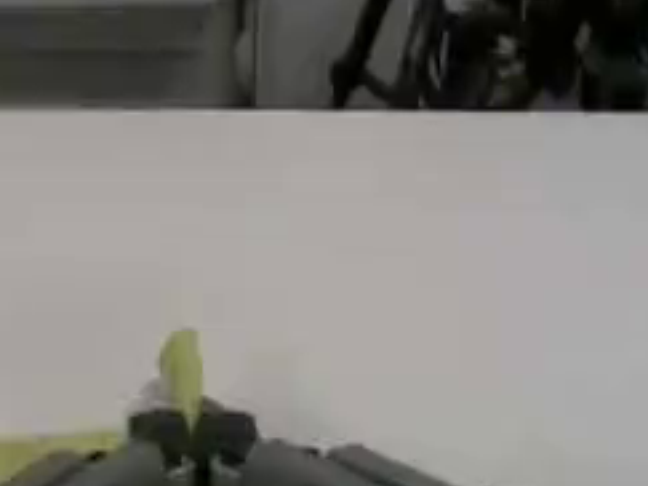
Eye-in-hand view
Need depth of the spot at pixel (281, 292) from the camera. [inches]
Looks like 10.8 in.
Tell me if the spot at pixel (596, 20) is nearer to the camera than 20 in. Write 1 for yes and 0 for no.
0
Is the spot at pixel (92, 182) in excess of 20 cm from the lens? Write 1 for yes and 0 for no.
1
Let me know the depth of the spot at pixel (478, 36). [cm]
Depth: 87.0 cm.
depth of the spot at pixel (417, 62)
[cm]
Looks like 92.4 cm.
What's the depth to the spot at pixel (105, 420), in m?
Maybe 0.223 m.
